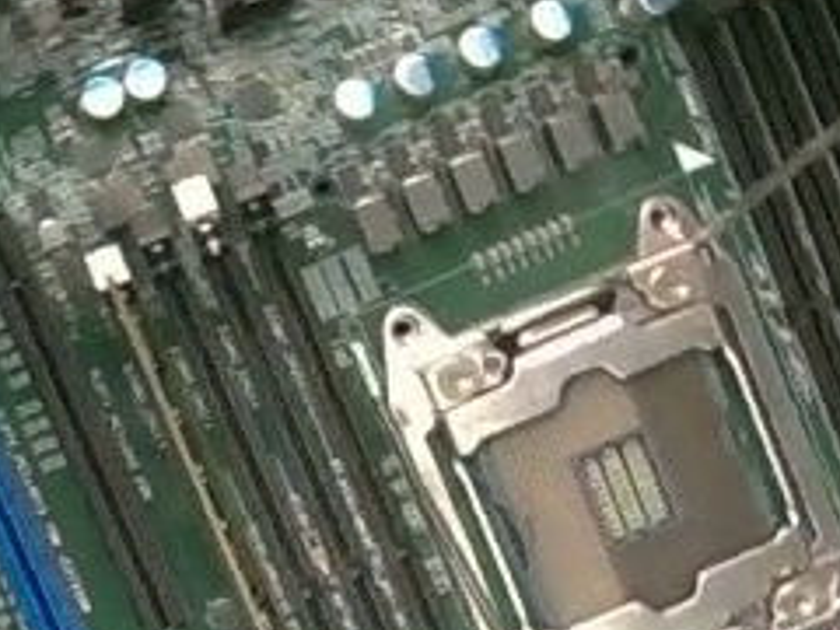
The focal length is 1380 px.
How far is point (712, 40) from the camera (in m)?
0.271
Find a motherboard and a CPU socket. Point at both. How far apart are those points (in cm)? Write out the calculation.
Motherboard: at (316, 341), depth: about 27.4 cm
CPU socket: at (621, 470), depth: about 28.0 cm
Difference across the image: about 6.7 cm
Depth difference = 28.0 - 27.4 = 0.6 cm
Straight-line distance = sqrt(difference across the image^2 + depth difference^2) = sqrt(6.7^2 + 0.6^2) = 6.7 cm
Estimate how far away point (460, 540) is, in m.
0.282
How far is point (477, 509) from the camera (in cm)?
27.6
